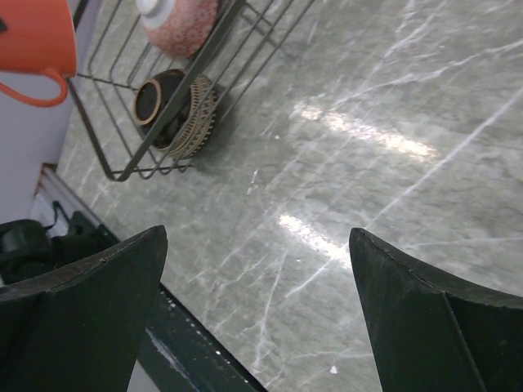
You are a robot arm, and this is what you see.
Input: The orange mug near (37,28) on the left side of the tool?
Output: Yep.
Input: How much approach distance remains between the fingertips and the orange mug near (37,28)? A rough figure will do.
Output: About 0.22 metres.
